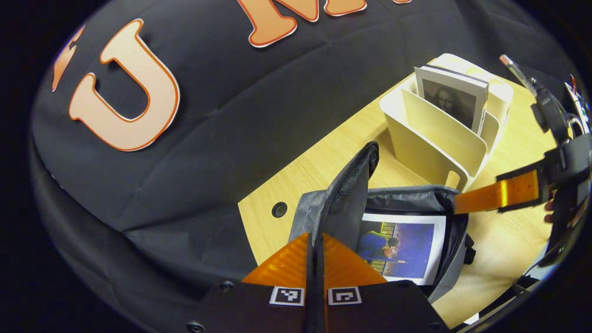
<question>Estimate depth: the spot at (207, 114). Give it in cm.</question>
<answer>39.3 cm</answer>
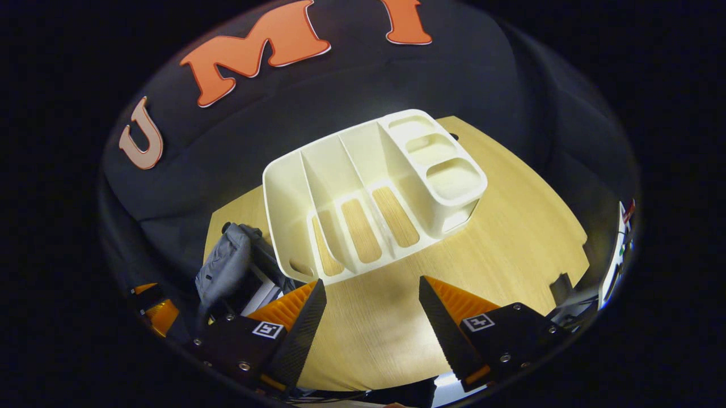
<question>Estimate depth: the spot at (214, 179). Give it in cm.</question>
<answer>47.2 cm</answer>
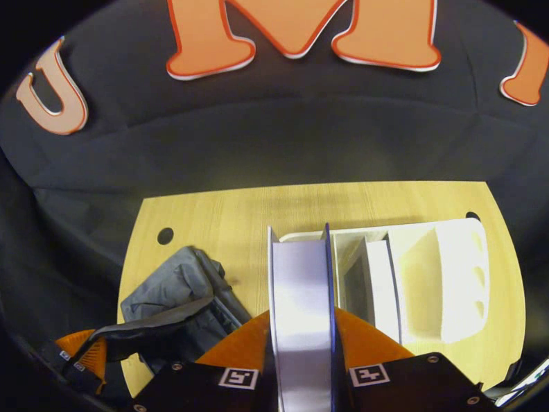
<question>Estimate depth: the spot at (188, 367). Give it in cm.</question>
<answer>6.4 cm</answer>
